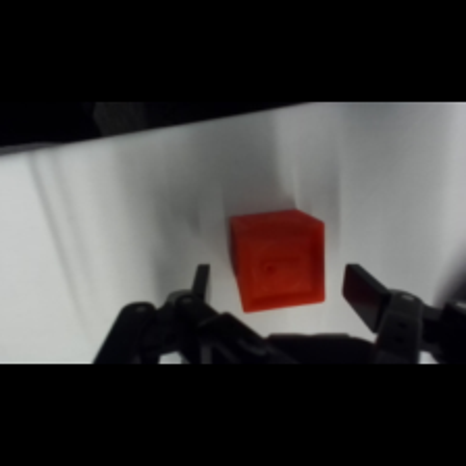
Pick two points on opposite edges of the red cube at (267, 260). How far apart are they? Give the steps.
Actual span: about 5.7 cm
Edges: (234, 264), (322, 254)
Apparent span = sqrt((322 - 234)^2 + (264 - 254)^2) = 89 px
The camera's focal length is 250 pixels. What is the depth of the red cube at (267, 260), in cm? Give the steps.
Depth = focal length * actual span / apparent span = 250 * 5.7 / 89 = 16.0 cm
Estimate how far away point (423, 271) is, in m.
0.218
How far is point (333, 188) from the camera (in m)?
0.198
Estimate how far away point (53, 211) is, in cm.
19.1
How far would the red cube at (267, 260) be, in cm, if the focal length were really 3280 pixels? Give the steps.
Depth = focal length * actual span / apparent span = 3280 * 5.7 / 89 = 210.1 cm
